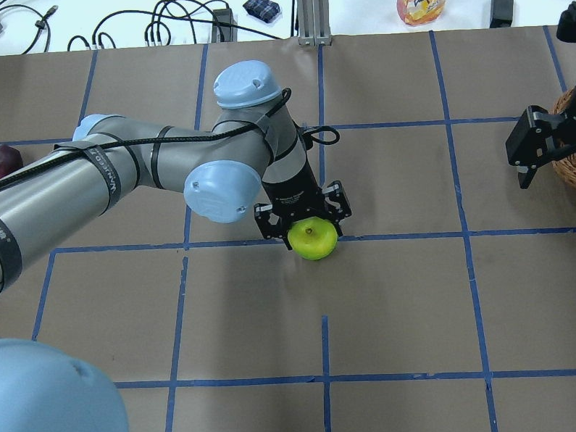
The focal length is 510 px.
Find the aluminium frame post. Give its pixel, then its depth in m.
(313, 14), 0.995 m
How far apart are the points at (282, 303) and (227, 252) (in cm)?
13.5
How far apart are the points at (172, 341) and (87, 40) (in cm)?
79.5
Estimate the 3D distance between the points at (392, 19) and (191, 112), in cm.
54.2
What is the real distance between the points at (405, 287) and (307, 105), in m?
0.418
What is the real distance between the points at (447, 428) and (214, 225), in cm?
51.0
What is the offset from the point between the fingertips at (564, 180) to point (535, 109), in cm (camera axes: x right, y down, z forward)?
-6.8, -5.6, -8.2
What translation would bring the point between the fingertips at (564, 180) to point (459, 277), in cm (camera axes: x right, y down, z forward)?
-3.4, 12.4, 28.2
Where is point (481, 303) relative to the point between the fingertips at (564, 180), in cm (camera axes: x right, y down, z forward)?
-0.2, 16.5, 26.9
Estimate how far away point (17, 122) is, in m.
1.035
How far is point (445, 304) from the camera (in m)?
0.827
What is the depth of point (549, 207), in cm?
88.4
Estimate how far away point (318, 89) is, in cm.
102.7
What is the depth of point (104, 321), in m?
0.839
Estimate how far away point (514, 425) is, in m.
0.742
